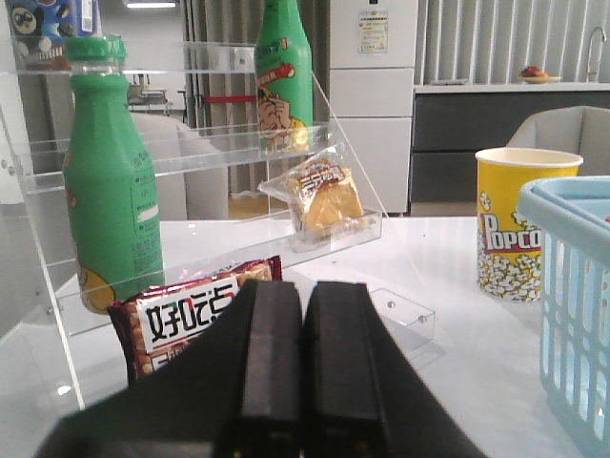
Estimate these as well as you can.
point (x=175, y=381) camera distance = 74 mm
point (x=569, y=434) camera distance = 371 mm
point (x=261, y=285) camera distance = 111 mm
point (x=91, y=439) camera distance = 59 mm
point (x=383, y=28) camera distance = 3127 mm
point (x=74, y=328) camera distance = 344 mm
